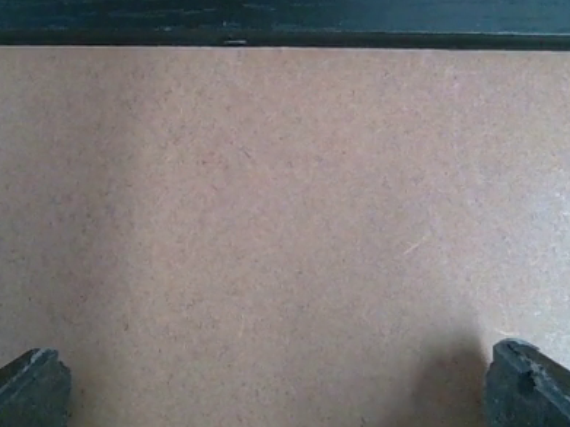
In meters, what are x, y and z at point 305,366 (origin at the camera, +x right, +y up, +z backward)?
(0.004, -0.027, -0.103)

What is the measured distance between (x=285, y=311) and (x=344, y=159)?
31mm

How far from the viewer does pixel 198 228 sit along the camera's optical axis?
10.8 centimetres

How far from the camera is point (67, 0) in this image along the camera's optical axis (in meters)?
0.11

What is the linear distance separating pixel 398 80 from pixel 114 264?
0.07m

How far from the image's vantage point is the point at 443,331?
0.10 meters

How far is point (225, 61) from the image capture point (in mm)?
113

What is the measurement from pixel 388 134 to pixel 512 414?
53mm

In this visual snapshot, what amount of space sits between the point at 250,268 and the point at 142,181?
0.03 meters

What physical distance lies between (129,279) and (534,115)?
8.4cm

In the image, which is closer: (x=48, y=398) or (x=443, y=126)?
(x=48, y=398)

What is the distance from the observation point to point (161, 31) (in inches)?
4.38

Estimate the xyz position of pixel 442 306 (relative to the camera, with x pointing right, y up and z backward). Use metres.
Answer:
(0.028, -0.017, -0.105)

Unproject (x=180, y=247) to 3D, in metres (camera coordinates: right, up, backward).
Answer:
(-0.020, -0.006, -0.107)

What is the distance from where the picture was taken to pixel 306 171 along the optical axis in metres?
0.11

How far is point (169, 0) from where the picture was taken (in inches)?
4.40

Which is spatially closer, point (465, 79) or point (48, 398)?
point (48, 398)

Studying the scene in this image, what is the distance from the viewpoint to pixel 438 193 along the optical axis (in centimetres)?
11.0

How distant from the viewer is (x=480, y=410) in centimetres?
10.0
